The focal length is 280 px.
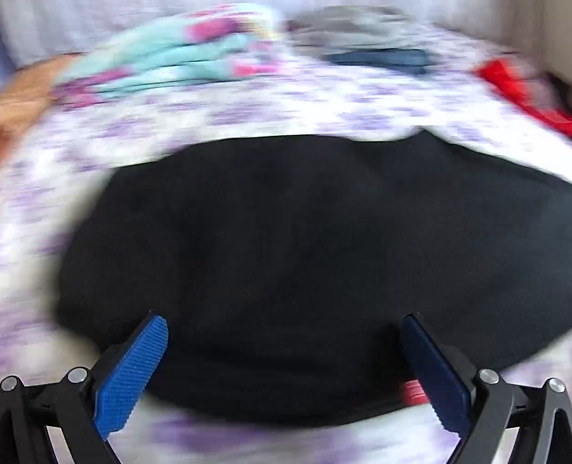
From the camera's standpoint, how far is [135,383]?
7.3 centimetres

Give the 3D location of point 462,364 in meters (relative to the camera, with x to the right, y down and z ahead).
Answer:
(0.055, 0.041, 0.068)

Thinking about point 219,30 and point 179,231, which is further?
point 219,30

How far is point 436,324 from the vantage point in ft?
0.38

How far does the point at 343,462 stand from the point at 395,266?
0.10 metres

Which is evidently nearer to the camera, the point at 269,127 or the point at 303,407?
the point at 303,407

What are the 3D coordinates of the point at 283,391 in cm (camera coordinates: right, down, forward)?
(-0.1, 6.3, 9.8)

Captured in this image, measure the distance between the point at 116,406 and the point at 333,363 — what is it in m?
0.08

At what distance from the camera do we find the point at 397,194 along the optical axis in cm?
18.5

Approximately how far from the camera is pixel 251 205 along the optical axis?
15.9cm

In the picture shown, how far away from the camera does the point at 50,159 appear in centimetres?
25.8

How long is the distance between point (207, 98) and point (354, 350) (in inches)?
14.38

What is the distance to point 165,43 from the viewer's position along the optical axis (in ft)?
1.19

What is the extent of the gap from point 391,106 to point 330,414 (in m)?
0.40

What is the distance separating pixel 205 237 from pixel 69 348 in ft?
0.33

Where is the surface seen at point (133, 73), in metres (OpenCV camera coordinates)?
(-0.263, -0.277, 0.382)

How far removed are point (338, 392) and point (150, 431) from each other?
81 mm

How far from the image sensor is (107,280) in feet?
0.39

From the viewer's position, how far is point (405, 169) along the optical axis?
8.37 inches

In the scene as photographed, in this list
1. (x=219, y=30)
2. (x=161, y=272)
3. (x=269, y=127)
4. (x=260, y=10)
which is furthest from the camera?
(x=260, y=10)

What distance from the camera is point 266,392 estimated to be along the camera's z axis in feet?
0.32

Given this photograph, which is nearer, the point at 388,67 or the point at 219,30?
the point at 219,30

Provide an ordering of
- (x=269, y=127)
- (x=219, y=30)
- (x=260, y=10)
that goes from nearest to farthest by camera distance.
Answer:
(x=269, y=127)
(x=219, y=30)
(x=260, y=10)
